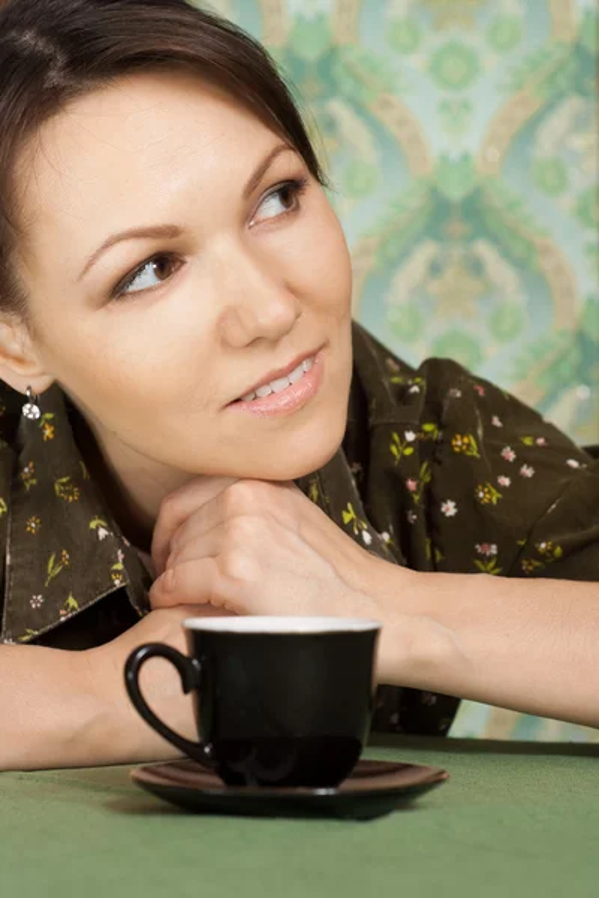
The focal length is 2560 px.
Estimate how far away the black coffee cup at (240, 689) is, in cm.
109.0
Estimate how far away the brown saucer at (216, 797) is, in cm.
107.6
